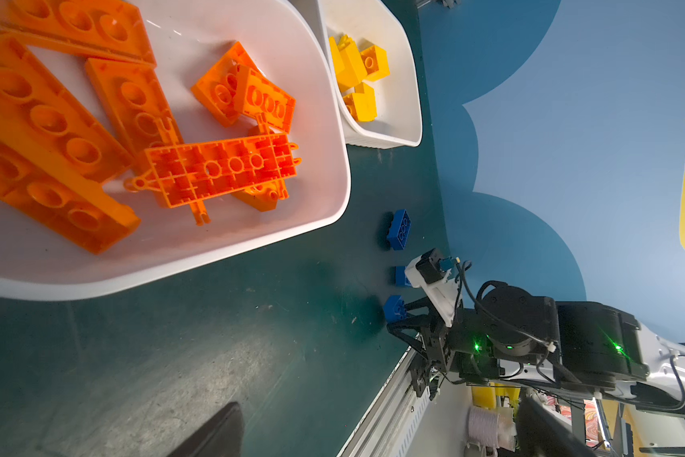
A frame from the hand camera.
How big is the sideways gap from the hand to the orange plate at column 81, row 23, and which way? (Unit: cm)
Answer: left by 16.2 cm
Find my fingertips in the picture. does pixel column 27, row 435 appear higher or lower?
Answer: lower
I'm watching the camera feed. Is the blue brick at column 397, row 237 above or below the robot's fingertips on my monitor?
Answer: above
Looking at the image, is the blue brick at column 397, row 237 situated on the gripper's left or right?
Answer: right
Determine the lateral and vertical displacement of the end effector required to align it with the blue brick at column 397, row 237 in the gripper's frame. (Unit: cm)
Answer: right by 3.7 cm, down by 9.3 cm
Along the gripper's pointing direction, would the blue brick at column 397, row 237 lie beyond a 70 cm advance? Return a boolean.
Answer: false
